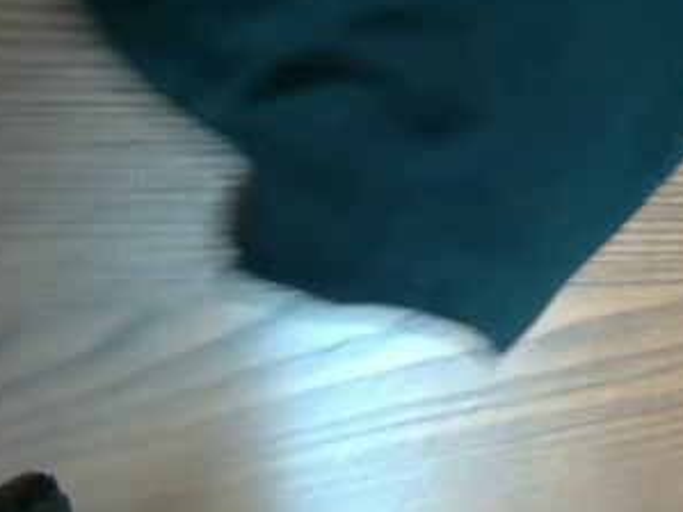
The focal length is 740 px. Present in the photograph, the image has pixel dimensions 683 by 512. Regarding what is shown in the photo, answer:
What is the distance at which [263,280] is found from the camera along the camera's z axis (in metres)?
0.181

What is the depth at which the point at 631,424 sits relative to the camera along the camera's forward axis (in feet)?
0.751

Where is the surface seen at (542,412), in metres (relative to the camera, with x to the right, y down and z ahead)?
(0.061, 0.048, 0.221)

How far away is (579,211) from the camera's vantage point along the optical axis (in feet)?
0.569

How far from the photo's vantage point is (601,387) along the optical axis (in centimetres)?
21.7

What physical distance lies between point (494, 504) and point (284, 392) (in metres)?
0.091

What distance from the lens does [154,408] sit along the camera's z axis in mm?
203

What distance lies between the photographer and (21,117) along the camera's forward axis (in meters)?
0.153

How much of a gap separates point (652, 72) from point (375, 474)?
14.4 cm

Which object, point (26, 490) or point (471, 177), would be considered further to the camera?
point (471, 177)

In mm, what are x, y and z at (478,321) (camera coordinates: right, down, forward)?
(37, 17, 196)

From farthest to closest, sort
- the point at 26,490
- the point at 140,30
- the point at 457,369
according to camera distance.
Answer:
the point at 457,369, the point at 140,30, the point at 26,490

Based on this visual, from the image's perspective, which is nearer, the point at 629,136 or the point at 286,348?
the point at 629,136

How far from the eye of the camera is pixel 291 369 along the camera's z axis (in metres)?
0.200

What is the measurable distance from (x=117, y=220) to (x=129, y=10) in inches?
1.88

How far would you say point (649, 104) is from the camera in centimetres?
15.4

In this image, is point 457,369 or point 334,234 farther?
point 457,369

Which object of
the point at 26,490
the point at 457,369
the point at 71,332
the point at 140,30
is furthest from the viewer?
the point at 457,369

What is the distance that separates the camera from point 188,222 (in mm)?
170

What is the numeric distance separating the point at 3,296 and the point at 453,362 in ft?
0.369

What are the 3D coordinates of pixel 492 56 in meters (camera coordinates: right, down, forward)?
(0.031, -0.040, 0.148)

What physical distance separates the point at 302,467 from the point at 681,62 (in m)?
0.152

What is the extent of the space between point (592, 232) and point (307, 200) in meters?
0.070
